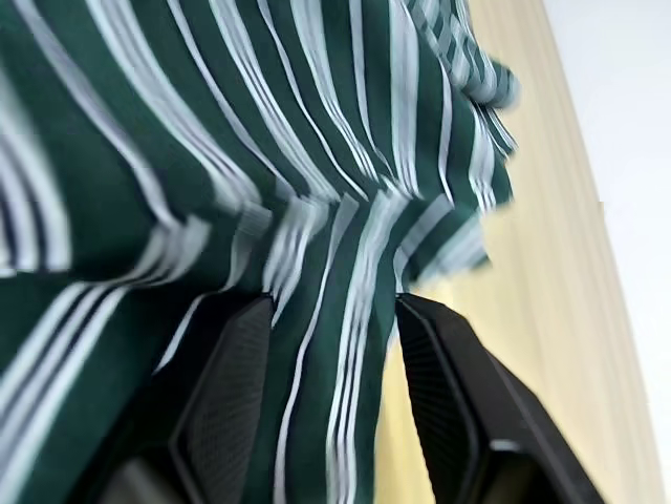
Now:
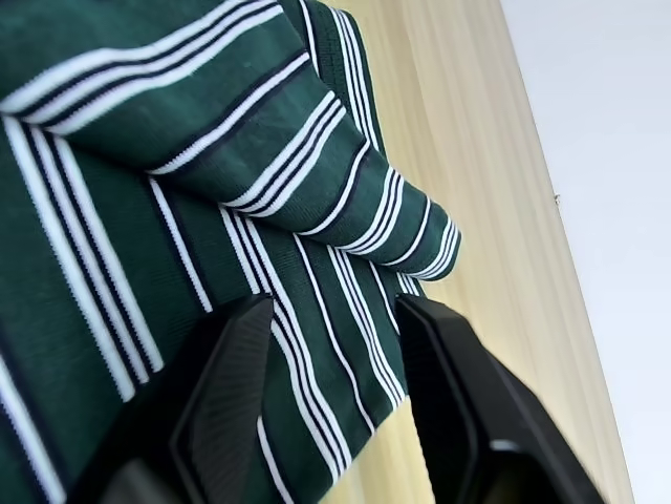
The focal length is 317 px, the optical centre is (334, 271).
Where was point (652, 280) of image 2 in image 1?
out of view
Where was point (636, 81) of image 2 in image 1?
out of view
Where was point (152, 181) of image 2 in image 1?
moved
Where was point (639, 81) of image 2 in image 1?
out of view
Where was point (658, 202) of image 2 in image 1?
out of view
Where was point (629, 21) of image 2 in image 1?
out of view
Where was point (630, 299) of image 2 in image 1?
out of view
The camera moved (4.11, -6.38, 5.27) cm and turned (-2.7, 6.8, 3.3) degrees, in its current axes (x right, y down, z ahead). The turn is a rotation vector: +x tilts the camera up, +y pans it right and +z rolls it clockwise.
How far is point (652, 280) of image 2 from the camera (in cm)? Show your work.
Same point in image 1: out of view, so can't triangulate
Depth: about 47.6 cm
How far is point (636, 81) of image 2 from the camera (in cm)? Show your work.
Same point in image 1: out of view, so can't triangulate
Depth: about 47.1 cm
